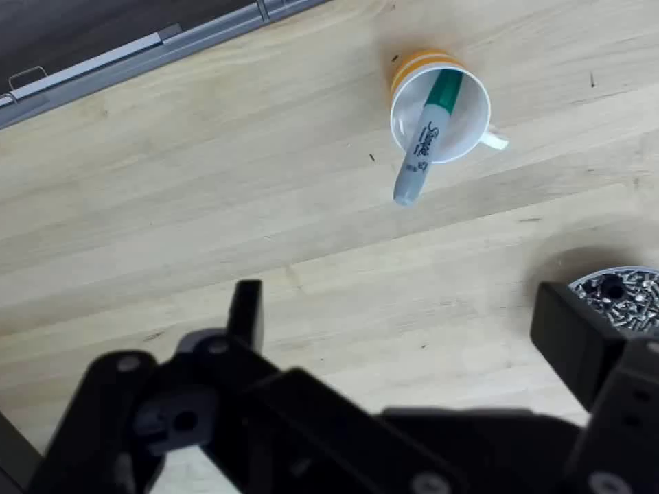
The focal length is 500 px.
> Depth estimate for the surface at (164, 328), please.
I'd say 62.0 cm.
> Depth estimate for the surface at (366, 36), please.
I'd say 42.7 cm.
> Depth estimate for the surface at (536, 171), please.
I'd say 48.5 cm.
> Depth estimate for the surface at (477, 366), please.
I'd say 62.2 cm.
